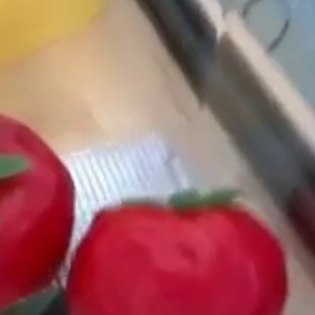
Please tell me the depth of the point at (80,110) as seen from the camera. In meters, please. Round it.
Approximately 0.28 meters.
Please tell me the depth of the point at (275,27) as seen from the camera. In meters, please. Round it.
Approximately 0.29 meters.
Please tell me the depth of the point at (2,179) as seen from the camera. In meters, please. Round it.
Approximately 0.18 meters.
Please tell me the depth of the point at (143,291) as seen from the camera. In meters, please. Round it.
Approximately 0.17 meters.
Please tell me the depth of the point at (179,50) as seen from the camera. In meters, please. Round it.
Approximately 0.30 meters.
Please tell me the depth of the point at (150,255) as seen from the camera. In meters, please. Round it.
Approximately 0.17 meters.
